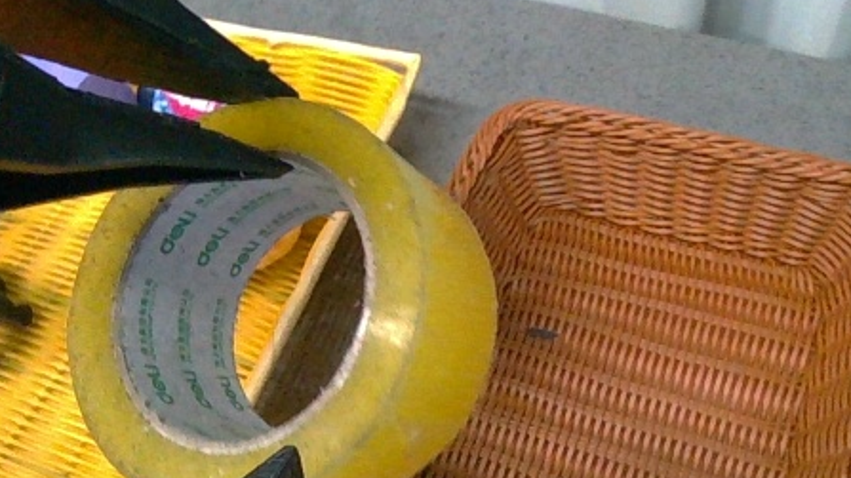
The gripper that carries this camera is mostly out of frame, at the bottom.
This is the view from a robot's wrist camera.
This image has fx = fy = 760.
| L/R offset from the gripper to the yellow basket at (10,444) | Left: 0.29 m |
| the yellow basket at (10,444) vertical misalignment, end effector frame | Down: 0.20 m |
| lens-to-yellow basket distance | 0.40 m |
